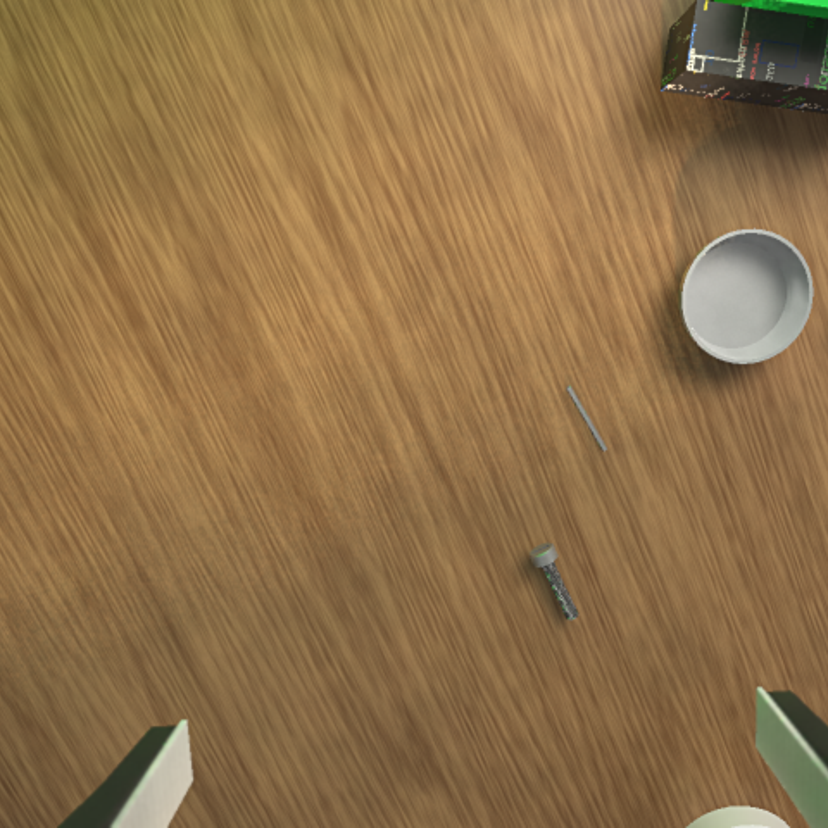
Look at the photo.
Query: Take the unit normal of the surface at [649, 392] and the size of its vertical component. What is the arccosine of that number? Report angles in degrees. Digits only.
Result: 0
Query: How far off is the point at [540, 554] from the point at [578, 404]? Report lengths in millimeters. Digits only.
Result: 87
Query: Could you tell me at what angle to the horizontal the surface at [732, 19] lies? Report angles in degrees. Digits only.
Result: 0
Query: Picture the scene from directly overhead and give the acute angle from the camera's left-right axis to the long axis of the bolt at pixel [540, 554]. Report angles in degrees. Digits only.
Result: 64
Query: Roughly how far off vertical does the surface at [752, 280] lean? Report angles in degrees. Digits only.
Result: 90
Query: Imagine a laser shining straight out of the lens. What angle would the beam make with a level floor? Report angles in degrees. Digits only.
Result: 79
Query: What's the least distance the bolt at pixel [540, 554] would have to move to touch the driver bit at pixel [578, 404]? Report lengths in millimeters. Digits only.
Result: 60
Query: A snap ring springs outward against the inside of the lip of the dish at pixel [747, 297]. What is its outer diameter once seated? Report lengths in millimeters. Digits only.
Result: 66
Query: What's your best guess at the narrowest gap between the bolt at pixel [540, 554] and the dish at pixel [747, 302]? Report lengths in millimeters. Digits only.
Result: 136
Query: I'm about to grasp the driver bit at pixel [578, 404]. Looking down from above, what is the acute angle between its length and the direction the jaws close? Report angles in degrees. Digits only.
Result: 61
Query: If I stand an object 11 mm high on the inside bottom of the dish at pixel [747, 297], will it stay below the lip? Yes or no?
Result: yes
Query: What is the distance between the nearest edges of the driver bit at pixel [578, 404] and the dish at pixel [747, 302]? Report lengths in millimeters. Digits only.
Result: 69
